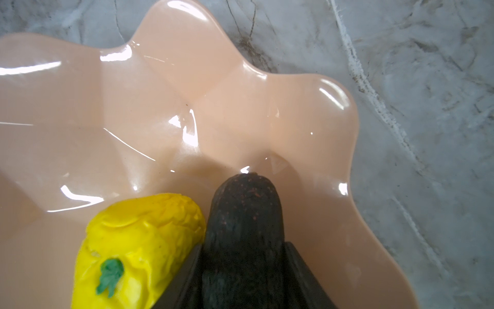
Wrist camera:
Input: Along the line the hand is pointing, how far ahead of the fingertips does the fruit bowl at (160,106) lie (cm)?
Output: Roughly 6.6 cm.
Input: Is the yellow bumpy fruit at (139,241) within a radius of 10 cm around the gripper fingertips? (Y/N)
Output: Y.
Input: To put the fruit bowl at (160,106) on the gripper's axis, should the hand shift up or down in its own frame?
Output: Up.
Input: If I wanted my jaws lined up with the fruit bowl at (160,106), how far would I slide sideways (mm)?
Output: 63 mm left.
